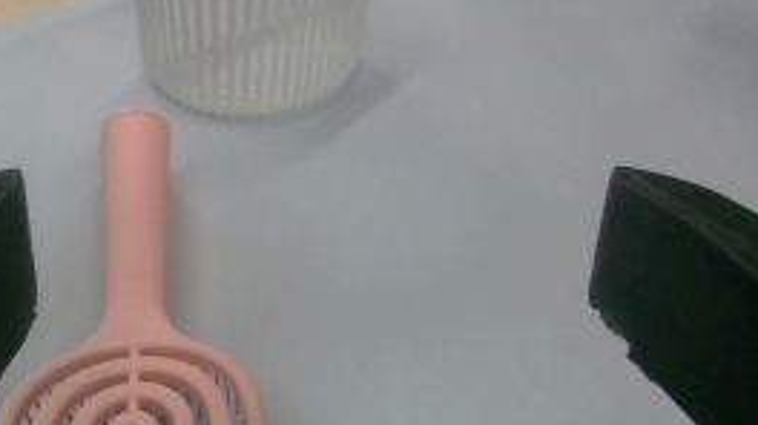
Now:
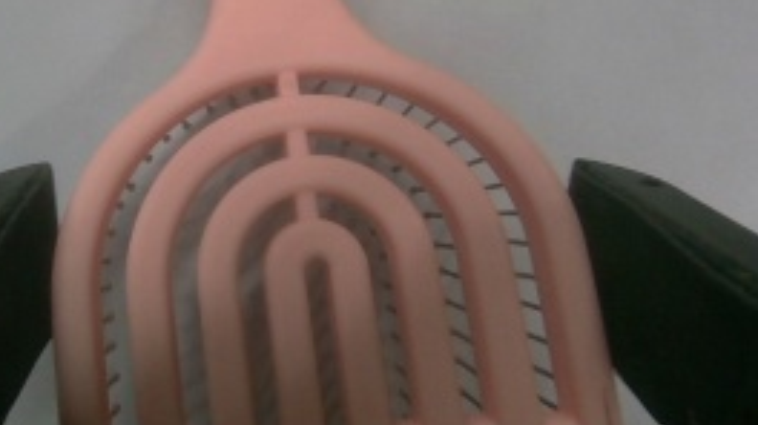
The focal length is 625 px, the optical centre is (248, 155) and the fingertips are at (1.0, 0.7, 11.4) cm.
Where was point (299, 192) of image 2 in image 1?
[129, 397]
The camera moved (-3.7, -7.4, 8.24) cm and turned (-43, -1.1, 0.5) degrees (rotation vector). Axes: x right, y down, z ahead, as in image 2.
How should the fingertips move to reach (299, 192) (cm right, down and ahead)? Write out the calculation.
Match in image 1: (129, 397)
Lens distortion: small
Corrected for the turn = (129, 397) rotated by (43, 1.1, -0.5) degrees = (141, -94)
Shift in y = -94 − 192 = -286 px
Pixels from centre = -94 − 155 = -249 px
Depth = (focal length × move down − pixels from centre × move ahead) ÷ shift = (625 × (-7.4) − (-249) × 8.24) ÷ (-286) = (-4625 − (-2051.76)) ÷ (-286) = -2573.24 ÷ (-286) = 9.0 cm
Right of the camera = (x − centre x) × depth ÷ focal length = (299 − 248) × 9.0 ÷ 625 = 0.7 cm
Down from the camera = (y − centre y) × depth ÷ focal length = (192 − 155) × 9.0 ÷ 625 = 0.5 cm
From the fingertips = (right, down, depth) − fingertips = (0.7, 0.5, 9.0) − (1.0, 0.7, 11.4) = (-0.3, -0.2, -2.4) cm
Would the fingertips close on that exact spot? yes
